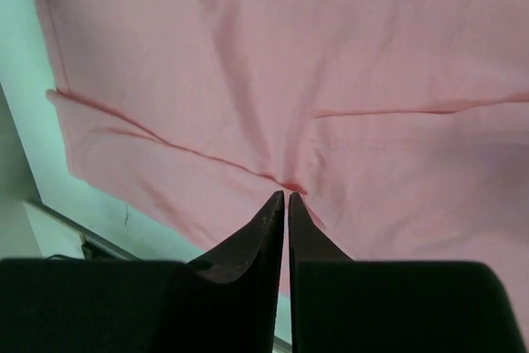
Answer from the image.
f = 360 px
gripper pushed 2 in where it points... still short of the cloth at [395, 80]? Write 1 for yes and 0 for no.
1
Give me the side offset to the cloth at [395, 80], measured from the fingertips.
Approximately 2.5 in right.
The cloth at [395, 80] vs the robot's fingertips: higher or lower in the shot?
The cloth at [395, 80] is higher in the shot.
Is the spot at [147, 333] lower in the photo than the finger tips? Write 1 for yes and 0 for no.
1.
